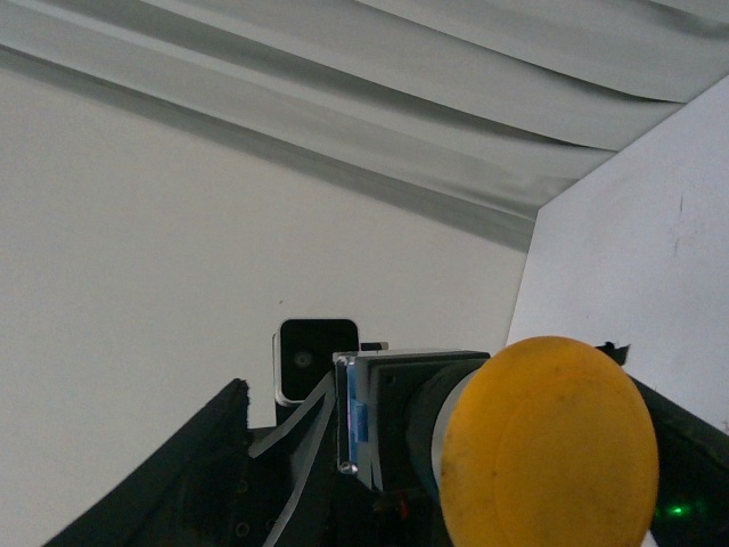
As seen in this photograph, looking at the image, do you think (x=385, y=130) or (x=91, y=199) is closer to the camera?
(x=385, y=130)

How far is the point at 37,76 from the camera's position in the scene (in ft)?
2.825

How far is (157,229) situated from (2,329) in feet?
1.060

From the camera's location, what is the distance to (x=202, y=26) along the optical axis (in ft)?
1.977

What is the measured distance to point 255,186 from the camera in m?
0.878

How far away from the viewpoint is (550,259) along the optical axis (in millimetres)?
777

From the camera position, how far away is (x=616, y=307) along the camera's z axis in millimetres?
559

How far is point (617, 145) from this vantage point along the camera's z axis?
0.643 meters

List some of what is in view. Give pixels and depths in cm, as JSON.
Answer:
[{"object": "cap", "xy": [547, 438], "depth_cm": 6.6}]

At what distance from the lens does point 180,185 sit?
34.02 inches

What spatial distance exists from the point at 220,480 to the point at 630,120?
66.9cm

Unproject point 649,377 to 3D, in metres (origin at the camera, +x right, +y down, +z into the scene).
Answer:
(0.295, 0.102, 0.466)

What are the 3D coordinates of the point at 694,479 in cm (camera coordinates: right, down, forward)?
(5.4, 3.3, 7.3)

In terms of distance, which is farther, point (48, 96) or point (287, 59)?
point (48, 96)

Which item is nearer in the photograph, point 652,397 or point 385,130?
point 652,397

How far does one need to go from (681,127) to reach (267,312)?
2.260 feet

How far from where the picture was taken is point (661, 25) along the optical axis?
1.436ft

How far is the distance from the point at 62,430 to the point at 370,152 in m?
0.743
